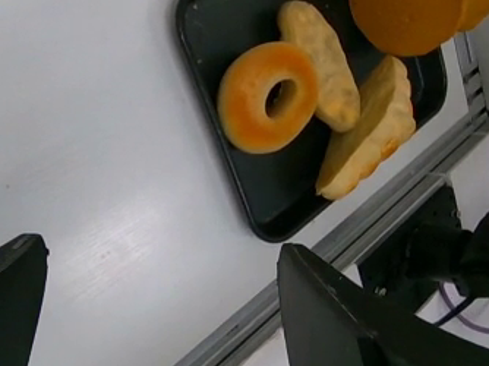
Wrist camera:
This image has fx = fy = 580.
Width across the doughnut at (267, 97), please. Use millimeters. about 86 mm
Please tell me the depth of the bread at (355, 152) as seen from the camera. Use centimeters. about 53.1 cm
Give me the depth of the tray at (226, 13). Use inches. about 19.6 in
